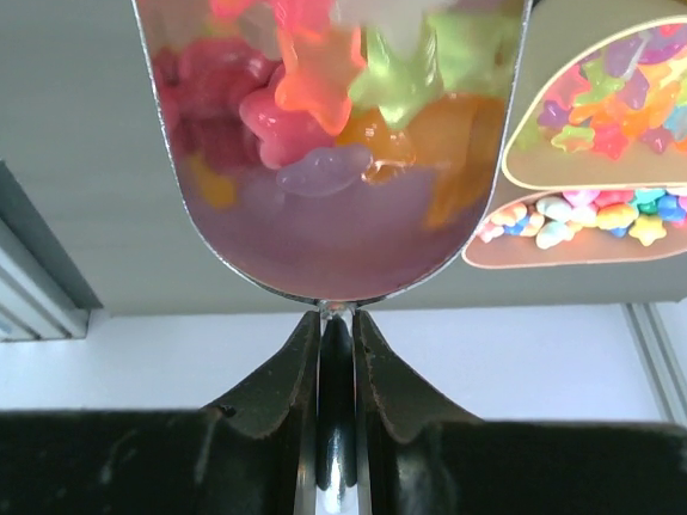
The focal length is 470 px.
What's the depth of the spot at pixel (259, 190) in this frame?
Approximately 110 millimeters
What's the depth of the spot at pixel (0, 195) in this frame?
Approximately 301 millimeters
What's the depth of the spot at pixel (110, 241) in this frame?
Approximately 339 millimeters
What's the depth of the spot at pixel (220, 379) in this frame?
Approximately 524 millimeters
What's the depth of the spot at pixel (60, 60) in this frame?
Approximately 196 millimeters
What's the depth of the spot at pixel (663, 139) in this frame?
Approximately 249 millimeters
